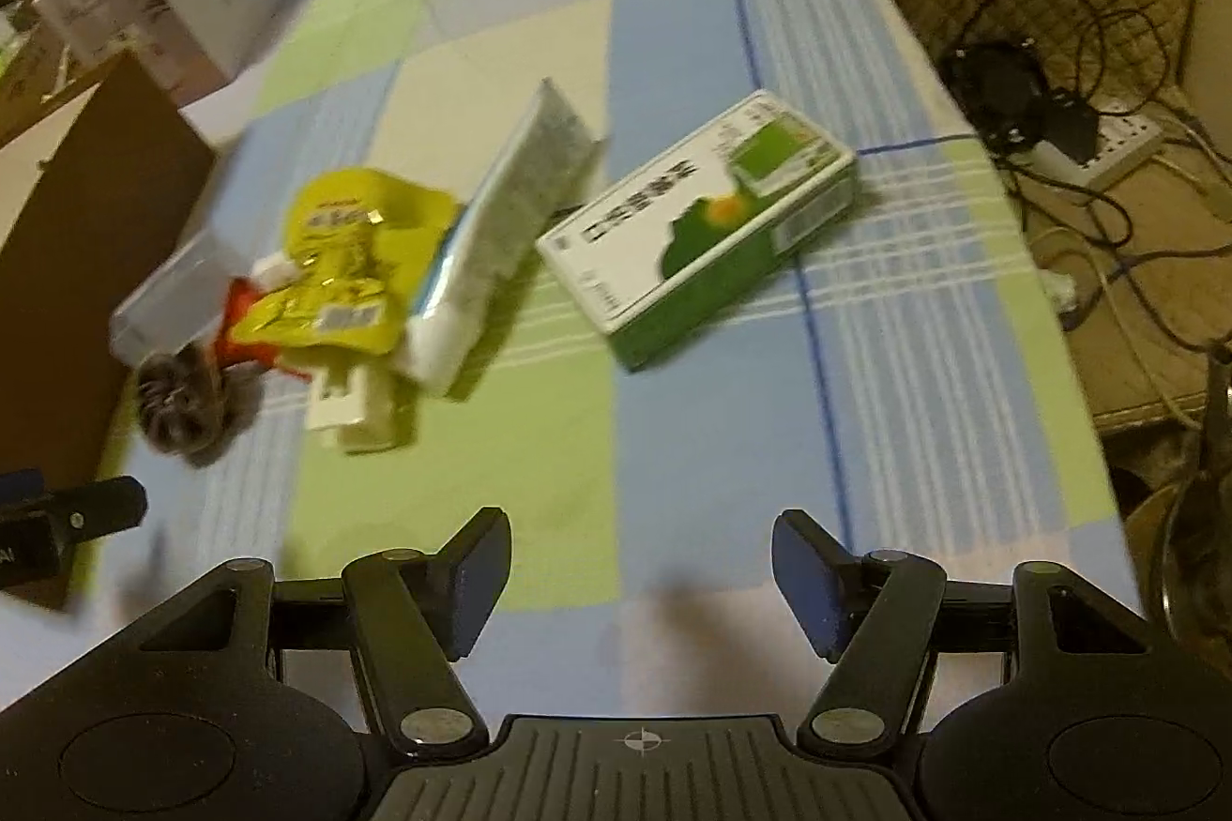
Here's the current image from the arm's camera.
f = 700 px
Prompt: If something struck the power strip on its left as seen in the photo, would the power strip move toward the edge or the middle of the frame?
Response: the edge

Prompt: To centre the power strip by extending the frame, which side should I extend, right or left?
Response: right

